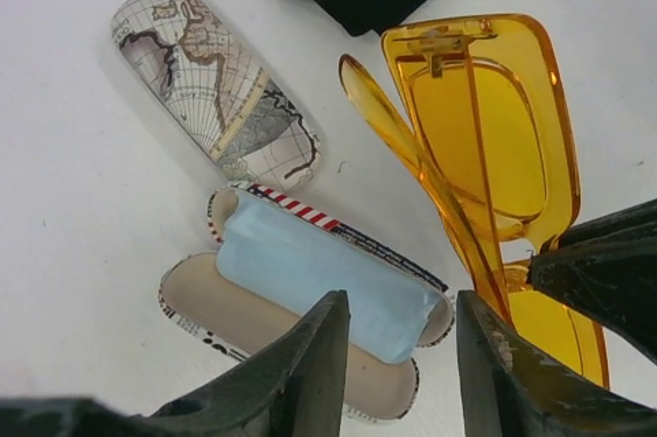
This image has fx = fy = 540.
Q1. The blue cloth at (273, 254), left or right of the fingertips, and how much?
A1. Left: 7.7 cm.

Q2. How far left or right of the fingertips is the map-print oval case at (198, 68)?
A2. Left: 12.1 cm.

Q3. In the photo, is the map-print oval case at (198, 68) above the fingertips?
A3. Yes.

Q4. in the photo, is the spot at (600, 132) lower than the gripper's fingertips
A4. No.

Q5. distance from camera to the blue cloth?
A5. ~31.9 cm.

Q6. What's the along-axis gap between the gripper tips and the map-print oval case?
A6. ~19.8 cm.

